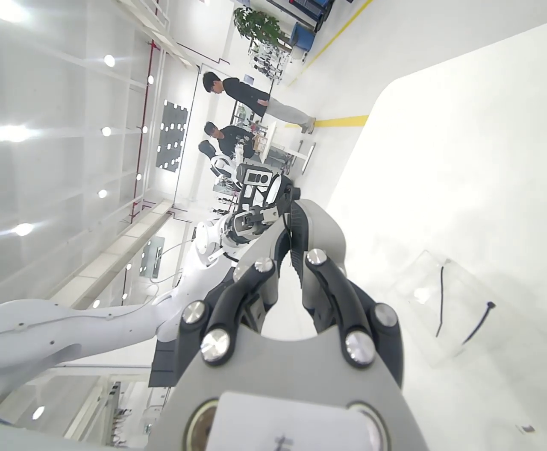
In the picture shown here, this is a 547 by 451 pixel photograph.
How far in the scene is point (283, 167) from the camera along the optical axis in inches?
138.79

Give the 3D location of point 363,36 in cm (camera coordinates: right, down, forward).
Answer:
(86.9, -206.9, 225.5)

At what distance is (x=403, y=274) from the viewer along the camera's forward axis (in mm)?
301

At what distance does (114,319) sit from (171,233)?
6602mm

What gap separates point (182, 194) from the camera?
20.501ft

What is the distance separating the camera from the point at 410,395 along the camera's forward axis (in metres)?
0.245

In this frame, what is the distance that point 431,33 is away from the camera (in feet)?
4.255

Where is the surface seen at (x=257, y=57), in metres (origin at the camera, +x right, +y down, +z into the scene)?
(-0.866, -4.117, 5.101)

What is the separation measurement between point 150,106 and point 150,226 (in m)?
3.572

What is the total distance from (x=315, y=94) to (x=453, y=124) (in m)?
3.548

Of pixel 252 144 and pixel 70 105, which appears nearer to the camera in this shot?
pixel 252 144

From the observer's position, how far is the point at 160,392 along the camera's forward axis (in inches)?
174.20

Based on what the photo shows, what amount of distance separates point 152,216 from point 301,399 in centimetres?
718.4

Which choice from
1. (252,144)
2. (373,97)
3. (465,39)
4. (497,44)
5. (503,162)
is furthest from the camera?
(252,144)

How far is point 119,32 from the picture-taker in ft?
14.391

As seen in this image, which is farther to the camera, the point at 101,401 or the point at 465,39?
the point at 101,401

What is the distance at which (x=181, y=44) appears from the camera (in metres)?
5.378
